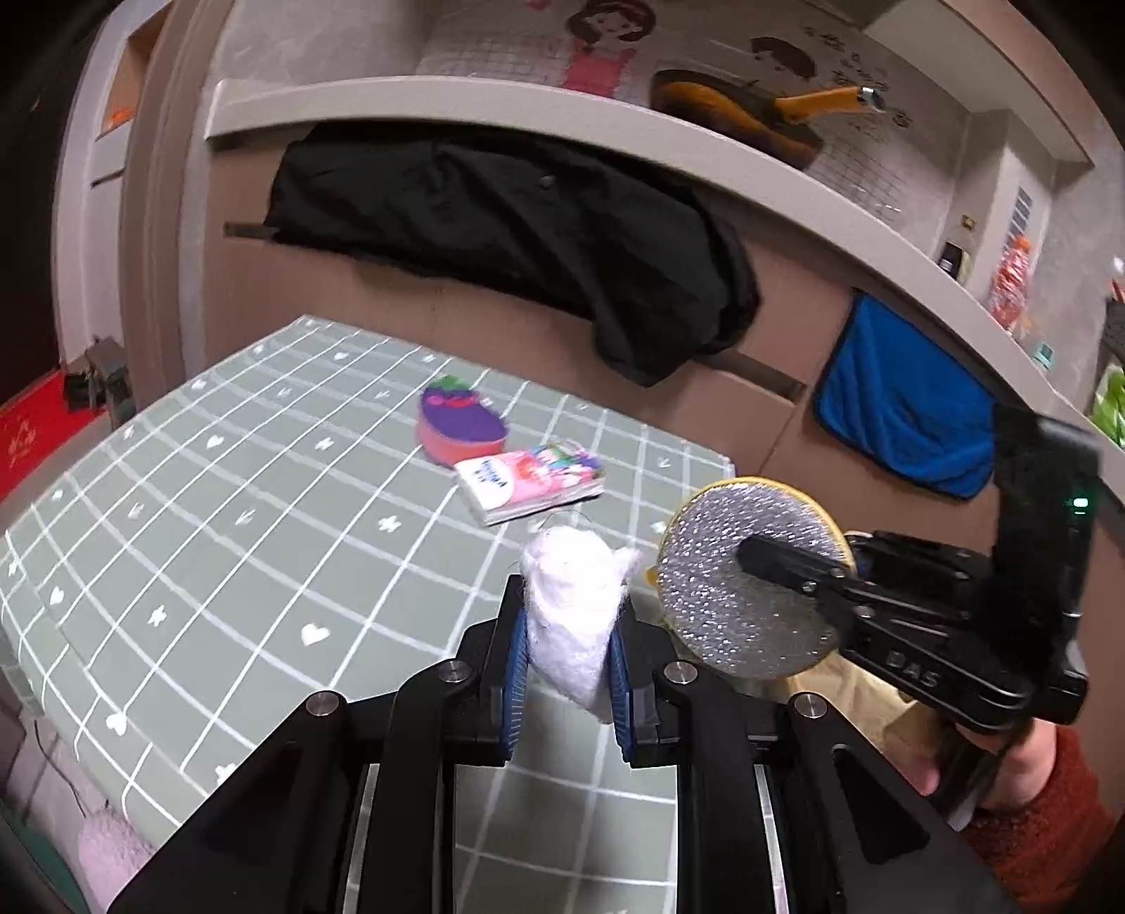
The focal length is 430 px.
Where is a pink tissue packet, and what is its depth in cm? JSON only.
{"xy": [530, 482], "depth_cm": 31.6}
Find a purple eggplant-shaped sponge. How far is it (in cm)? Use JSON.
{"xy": [460, 422], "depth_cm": 34.2}
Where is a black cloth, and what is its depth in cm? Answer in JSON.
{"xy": [519, 233], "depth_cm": 38.7}
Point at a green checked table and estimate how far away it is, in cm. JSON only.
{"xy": [210, 535], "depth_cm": 21.4}
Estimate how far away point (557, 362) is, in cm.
48.4
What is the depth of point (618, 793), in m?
0.176
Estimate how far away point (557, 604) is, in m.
0.092
